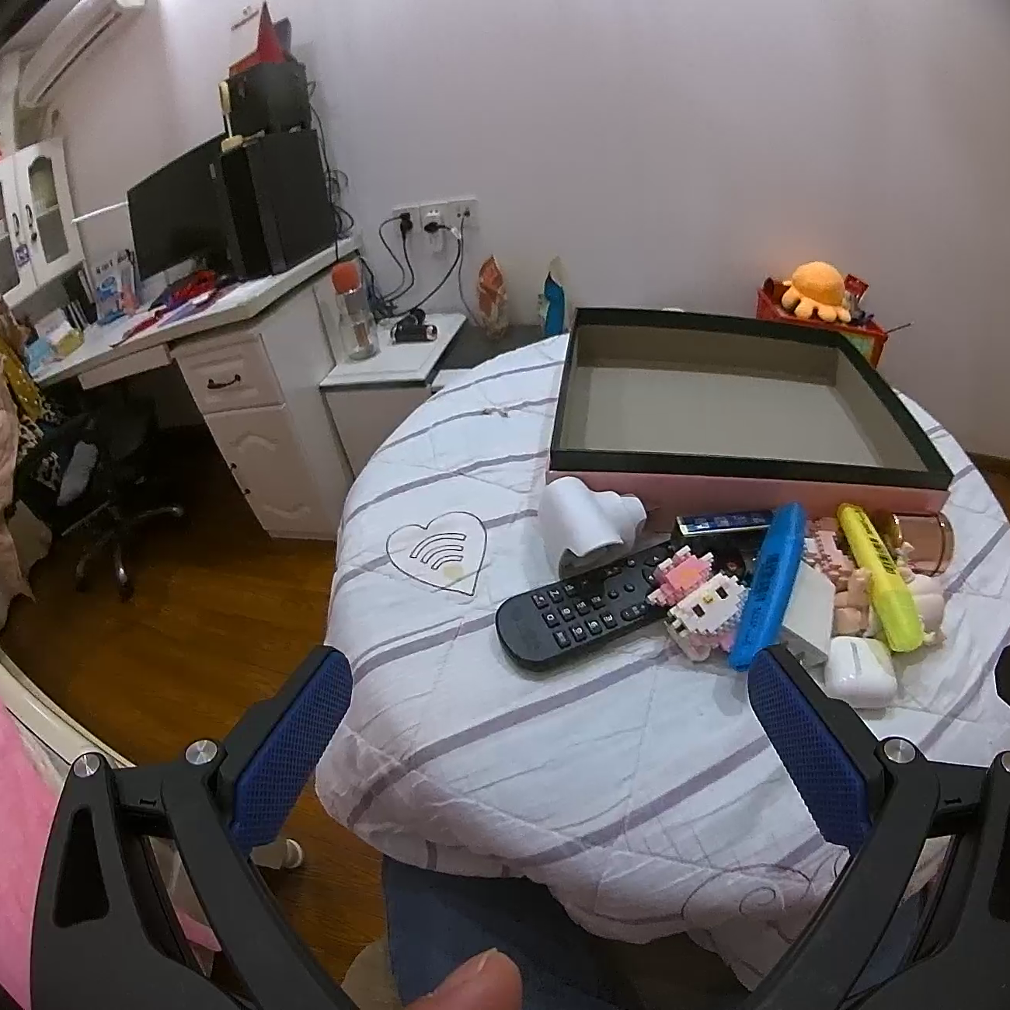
Query: Grasp planning: width of the white plug at pixel x=590, y=521? I need it in m.
Result: 0.060 meters
Query: Can you measure the black remote at pixel x=580, y=612 to the white plug at pixel x=590, y=521? I need it in m.
Result: 0.047 meters
Query: Which of the black remote at pixel x=580, y=612 and the white desk at pixel x=189, y=326 is at the greater distance from the camera?
Result: the white desk
Query: Depth estimate for the white plug at pixel x=590, y=521, please. I need it in m.
Result: 0.242 meters
